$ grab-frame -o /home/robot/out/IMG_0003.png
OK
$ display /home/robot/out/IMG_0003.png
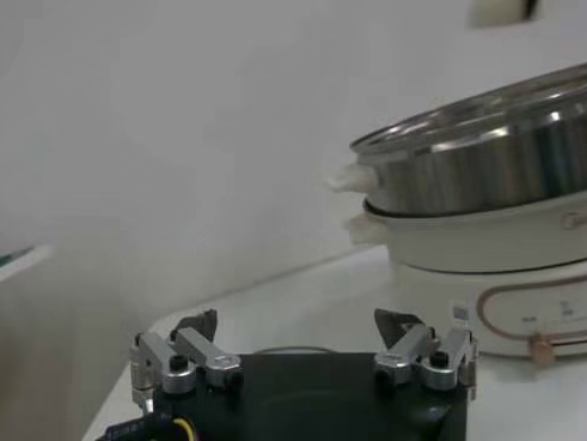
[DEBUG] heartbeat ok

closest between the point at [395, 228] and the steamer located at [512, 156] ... the steamer located at [512, 156]
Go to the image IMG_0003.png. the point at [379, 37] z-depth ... 68.6 cm
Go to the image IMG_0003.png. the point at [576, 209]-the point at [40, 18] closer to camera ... the point at [576, 209]
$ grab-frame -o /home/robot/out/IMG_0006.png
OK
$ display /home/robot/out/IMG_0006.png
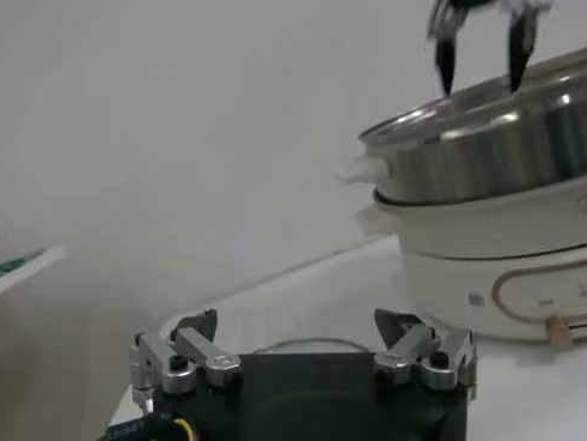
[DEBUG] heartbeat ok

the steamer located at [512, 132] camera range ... 30.1 cm
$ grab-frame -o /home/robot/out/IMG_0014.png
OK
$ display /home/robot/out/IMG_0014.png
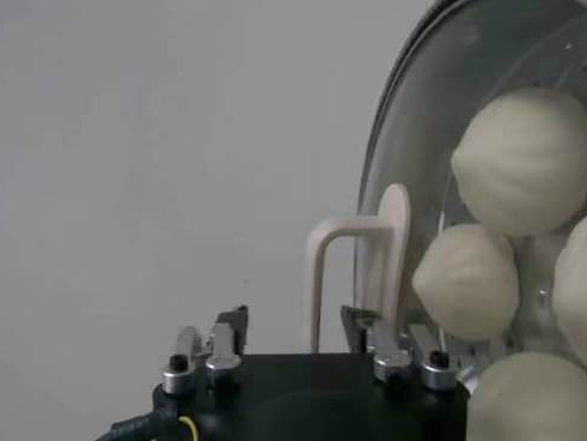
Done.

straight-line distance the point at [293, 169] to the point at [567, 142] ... 32.8 cm
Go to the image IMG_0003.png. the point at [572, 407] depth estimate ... 29.9 cm
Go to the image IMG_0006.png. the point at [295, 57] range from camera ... 68.7 cm
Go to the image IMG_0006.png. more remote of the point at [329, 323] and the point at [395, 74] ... the point at [395, 74]
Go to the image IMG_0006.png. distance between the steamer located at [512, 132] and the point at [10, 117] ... 78.1 cm
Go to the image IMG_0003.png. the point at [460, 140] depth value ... 31.2 cm
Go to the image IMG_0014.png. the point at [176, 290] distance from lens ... 49.8 cm
